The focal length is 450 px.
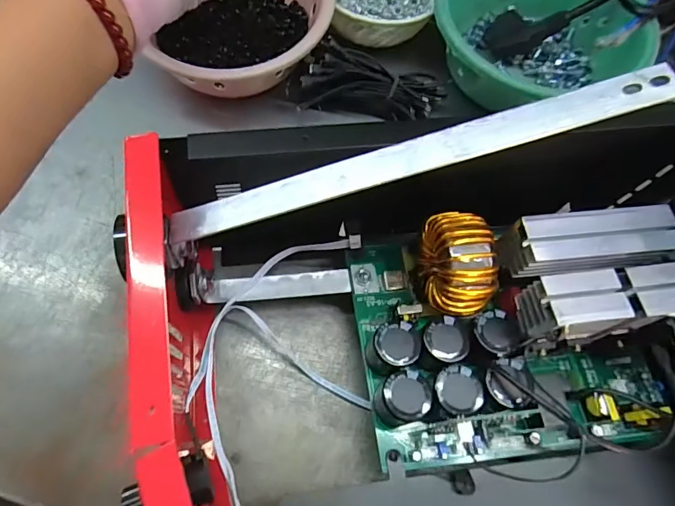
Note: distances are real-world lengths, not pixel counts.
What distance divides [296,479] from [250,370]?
79 millimetres

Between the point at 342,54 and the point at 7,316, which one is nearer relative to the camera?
the point at 7,316

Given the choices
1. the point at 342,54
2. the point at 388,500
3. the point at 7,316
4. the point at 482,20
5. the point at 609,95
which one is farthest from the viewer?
the point at 482,20

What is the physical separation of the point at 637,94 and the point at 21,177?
29.3 centimetres

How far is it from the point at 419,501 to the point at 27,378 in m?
0.28

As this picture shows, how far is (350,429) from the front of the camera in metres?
0.33

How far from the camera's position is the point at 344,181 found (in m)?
0.22

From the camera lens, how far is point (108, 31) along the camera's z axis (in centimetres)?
24.9

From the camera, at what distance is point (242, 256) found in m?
0.36

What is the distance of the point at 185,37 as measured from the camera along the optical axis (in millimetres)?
417

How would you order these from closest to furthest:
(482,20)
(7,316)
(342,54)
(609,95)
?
1. (609,95)
2. (7,316)
3. (342,54)
4. (482,20)

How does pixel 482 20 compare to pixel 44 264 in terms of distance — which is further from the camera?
pixel 482 20

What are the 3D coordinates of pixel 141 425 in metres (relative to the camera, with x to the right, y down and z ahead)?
(-0.077, 0.068, 0.173)

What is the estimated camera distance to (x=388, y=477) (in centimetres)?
27.8

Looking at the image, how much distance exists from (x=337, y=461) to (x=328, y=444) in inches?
0.48

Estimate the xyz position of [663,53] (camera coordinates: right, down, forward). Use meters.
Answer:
(0.331, -0.204, 0.495)

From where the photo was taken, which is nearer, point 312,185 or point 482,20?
point 312,185

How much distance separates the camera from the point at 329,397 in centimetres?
33.2

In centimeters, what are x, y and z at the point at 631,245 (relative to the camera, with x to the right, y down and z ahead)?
(17.4, -0.5, 28.7)

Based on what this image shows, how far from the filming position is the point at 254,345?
0.34m

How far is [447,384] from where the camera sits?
27.7 cm

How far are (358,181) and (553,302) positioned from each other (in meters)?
0.14

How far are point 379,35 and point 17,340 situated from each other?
0.40 metres
